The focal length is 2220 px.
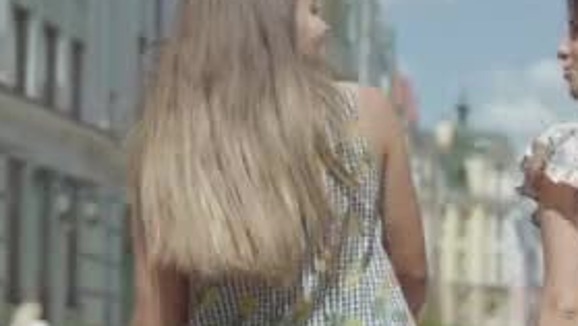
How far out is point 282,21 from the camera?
3722mm

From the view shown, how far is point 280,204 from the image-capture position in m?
3.61

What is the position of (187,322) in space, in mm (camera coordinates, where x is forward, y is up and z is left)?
(3758, -268, 170)

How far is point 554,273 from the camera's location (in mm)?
4280

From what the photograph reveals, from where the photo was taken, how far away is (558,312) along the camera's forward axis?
4.22 meters

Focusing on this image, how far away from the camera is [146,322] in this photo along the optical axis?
3.76 meters

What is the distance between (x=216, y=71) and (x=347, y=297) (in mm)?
433

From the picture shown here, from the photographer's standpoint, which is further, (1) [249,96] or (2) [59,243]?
(2) [59,243]

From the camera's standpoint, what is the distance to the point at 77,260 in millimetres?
37583

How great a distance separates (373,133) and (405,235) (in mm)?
195

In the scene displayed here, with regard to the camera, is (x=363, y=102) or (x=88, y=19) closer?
(x=363, y=102)

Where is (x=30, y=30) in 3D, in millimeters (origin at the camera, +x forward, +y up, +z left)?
(34446, 2040, 3975)

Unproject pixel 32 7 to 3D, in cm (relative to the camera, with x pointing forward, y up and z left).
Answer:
(3438, 239, 394)

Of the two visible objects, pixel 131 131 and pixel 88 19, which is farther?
pixel 88 19

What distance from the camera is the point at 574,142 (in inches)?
172

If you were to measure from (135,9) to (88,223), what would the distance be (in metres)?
6.71

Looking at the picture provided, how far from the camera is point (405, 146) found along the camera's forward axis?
3.82 metres

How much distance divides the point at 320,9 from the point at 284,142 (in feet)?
1.06

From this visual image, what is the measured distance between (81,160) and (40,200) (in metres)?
3.03

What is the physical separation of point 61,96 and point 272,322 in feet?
110

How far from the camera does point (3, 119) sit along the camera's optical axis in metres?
32.0
